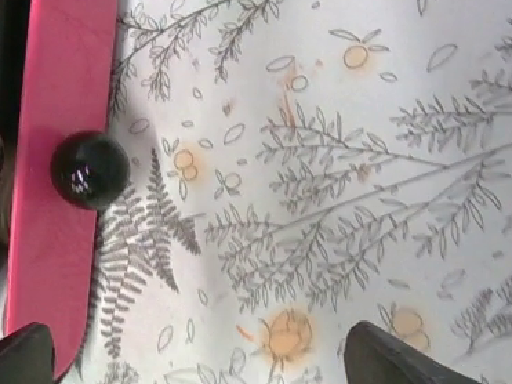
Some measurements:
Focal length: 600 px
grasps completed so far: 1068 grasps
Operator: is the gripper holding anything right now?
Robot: doesn't look like it, nothing between the fingers
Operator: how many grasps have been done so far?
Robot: 1068 grasps
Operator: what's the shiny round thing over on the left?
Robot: it's a glossy black ball-shaped object, maybe a knob or a ball.
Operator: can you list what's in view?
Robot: leafy patterned cloth, pink object, shiny black ball, gripper fingers
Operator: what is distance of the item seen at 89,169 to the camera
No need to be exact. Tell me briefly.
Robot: About 222 millimetres from the camera.
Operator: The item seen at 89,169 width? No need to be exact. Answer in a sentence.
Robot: I'd estimate 29 millimetres.
